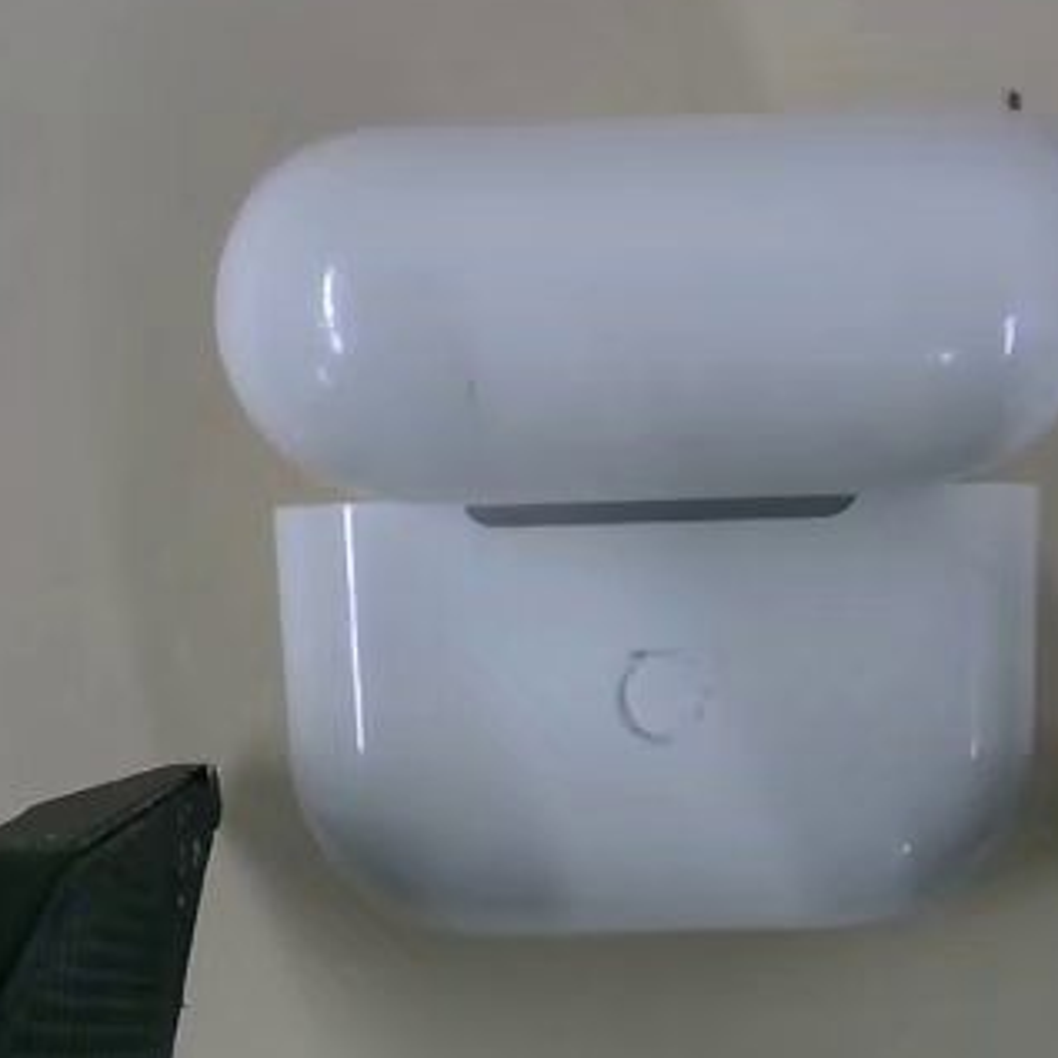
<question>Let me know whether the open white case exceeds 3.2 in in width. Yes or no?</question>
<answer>no</answer>
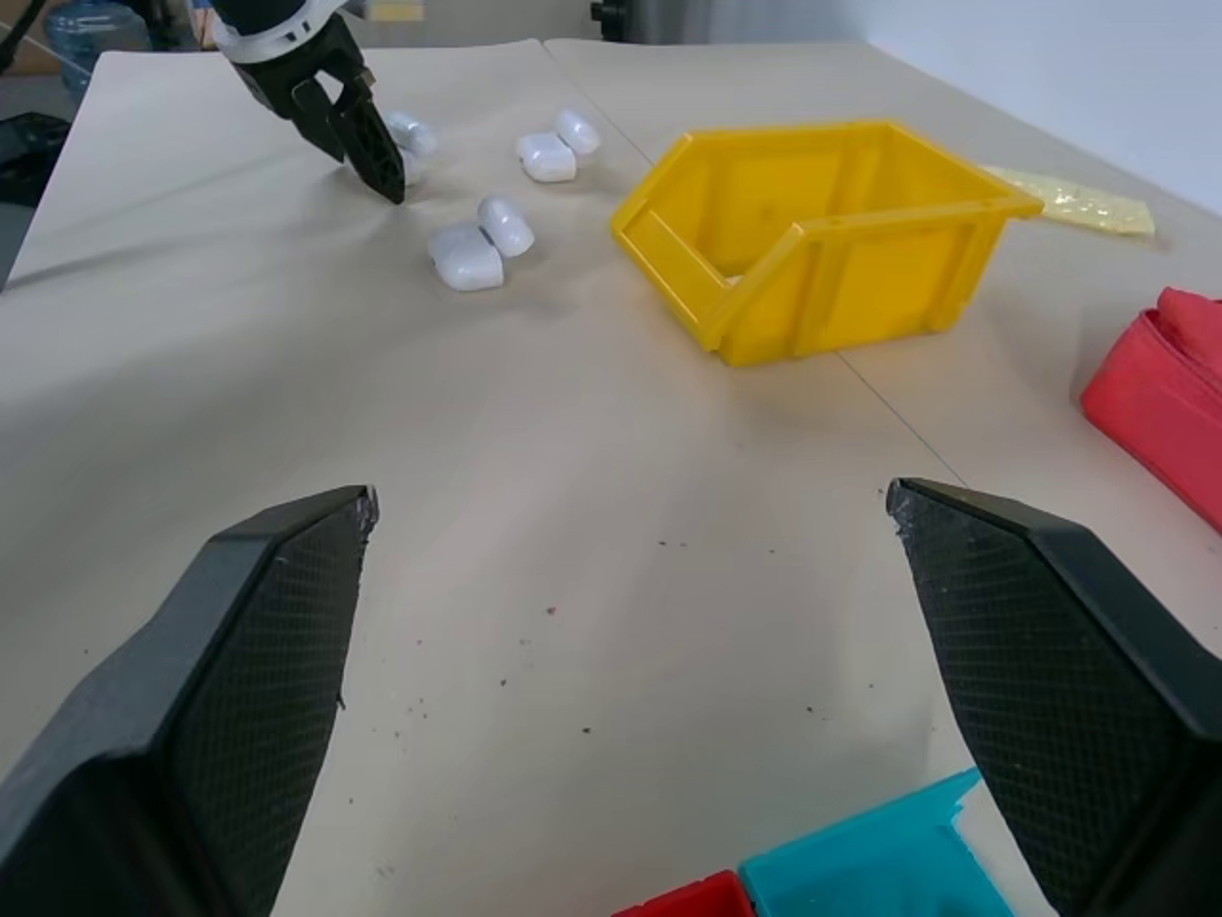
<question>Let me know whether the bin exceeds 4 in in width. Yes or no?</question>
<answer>yes</answer>
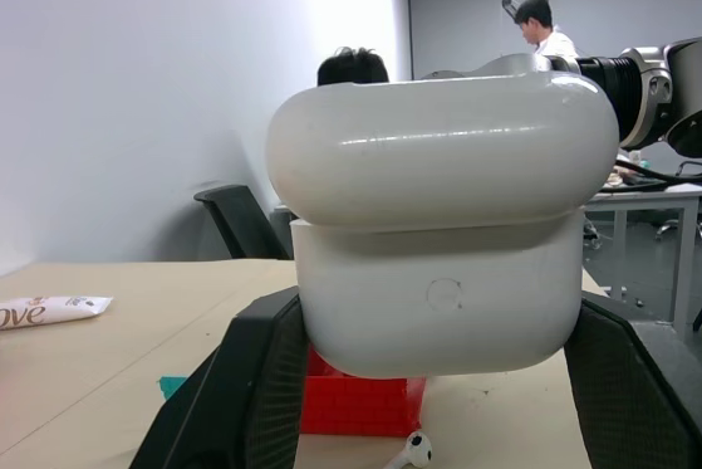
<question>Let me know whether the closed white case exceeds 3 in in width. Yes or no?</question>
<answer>no</answer>
